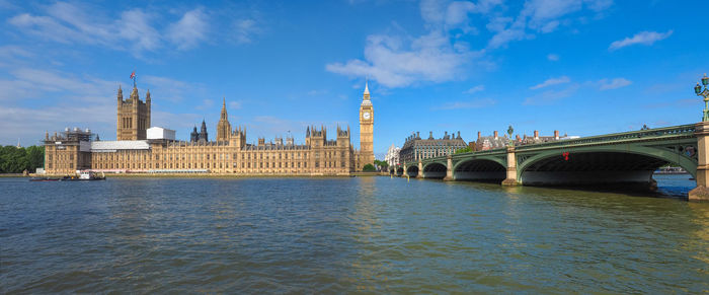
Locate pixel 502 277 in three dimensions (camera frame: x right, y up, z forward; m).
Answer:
(4.23, -3.69, 10.77)

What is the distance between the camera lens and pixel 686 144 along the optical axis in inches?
1086

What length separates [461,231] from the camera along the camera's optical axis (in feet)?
58.6

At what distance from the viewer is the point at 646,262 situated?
12195mm

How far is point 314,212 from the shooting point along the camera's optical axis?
26.2 metres

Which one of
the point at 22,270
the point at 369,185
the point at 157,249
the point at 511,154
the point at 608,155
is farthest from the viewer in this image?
the point at 369,185

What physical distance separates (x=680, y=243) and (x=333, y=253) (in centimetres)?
1354

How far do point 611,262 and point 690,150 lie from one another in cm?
2243

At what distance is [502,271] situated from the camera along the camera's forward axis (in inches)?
447

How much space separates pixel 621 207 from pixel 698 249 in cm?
1479

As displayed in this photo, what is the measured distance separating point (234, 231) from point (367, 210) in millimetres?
10999

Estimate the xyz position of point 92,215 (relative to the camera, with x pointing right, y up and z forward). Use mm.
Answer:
(-17662, -4578, 25500)

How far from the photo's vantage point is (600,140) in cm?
3606

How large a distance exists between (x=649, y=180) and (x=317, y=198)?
46.1 m

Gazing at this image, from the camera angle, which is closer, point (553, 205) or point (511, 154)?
point (553, 205)

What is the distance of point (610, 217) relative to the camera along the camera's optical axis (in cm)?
2220

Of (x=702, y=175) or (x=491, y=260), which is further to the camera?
(x=702, y=175)

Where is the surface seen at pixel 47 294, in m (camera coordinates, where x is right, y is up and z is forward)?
(-7.94, -3.79, 9.77)

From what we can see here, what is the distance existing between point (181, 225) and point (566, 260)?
60.6 feet

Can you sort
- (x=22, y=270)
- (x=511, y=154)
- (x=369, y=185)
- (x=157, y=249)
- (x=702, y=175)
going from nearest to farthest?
(x=22, y=270)
(x=157, y=249)
(x=702, y=175)
(x=511, y=154)
(x=369, y=185)

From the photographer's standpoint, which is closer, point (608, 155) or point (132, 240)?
point (132, 240)

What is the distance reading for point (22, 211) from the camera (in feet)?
93.6

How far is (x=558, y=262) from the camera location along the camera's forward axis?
40.6 ft
